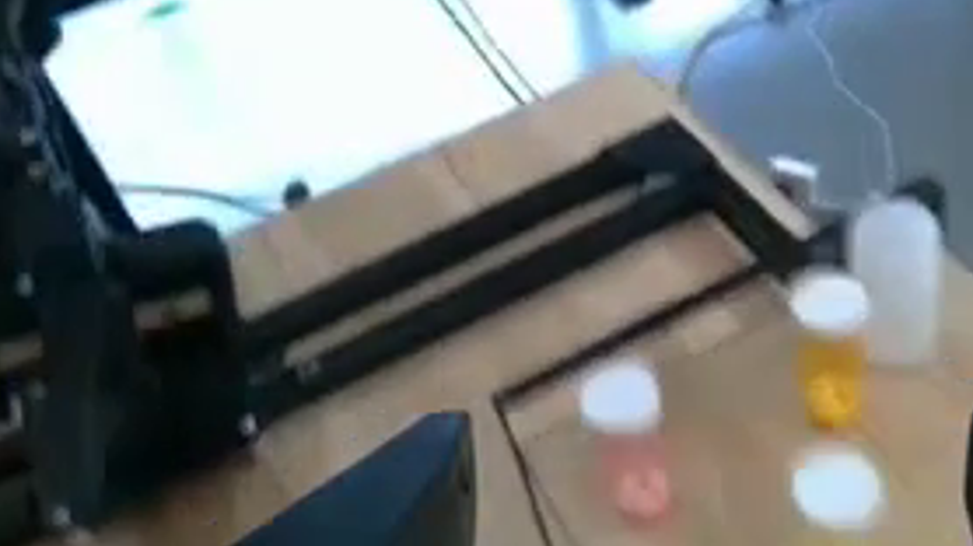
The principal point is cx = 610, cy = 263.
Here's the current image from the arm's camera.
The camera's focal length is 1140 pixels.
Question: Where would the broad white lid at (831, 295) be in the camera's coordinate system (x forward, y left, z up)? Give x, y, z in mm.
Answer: (386, -68, -12)

